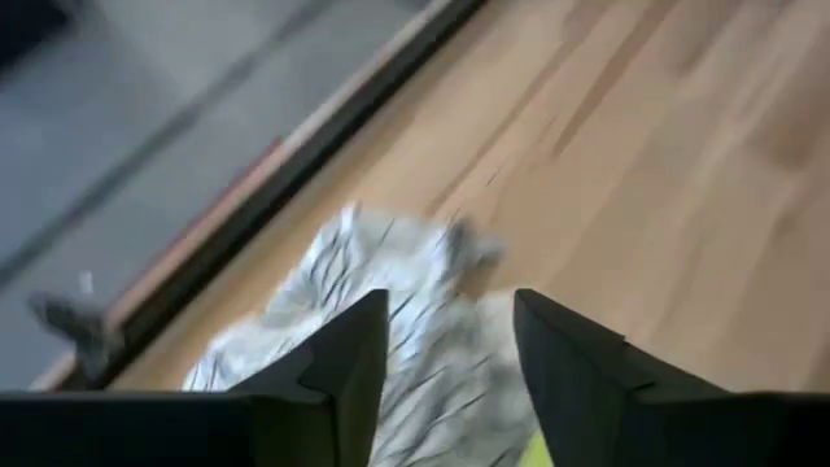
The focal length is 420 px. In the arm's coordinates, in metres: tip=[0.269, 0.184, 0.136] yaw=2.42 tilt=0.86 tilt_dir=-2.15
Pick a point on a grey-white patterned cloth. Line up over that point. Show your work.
Grey-white patterned cloth: at (457, 420)
Where the gripper would land: (480, 394)
Error right in the image: about -0.014 m
Error up in the image: about -0.013 m
Image right, in the arm's axes = (cos(yaw), sin(yaw)) = (cos(2.42), sin(2.42)) = (-0.751, 0.661)
Image up, in the arm's axes = (-sin(yaw), cos(yaw)) = (-0.661, -0.751)
Move = error right * image right + error up * image up = -0.014 * (-0.751, 0.661) + (-0.013) * (-0.661, -0.751) = (0.019, 0.001) m
Goal = tip + move = (0.269, 0.184) + (0.019, 0.001) = (0.288, 0.185) m
Distance to move = sqrt(0.019^2 + 0.001^2) = 0.019 m
Already lined up (within 0.02 m)? 0.019 < 0.02, so yes
